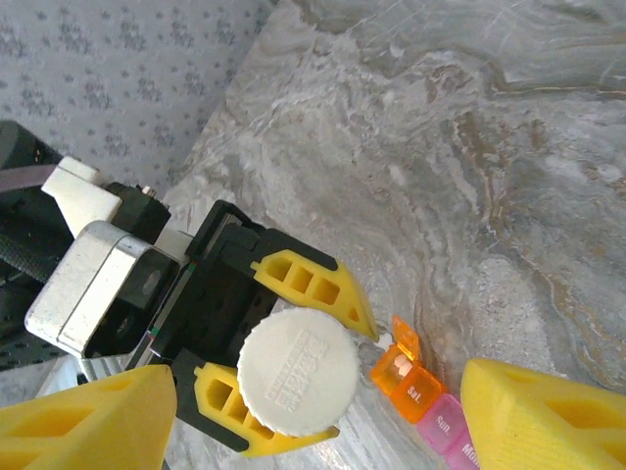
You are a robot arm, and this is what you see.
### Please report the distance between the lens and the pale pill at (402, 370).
About 13.2 inches.

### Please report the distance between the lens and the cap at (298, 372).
About 4.9 inches.

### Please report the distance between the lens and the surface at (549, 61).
About 14.2 inches.

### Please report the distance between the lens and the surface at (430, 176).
About 15.6 inches.

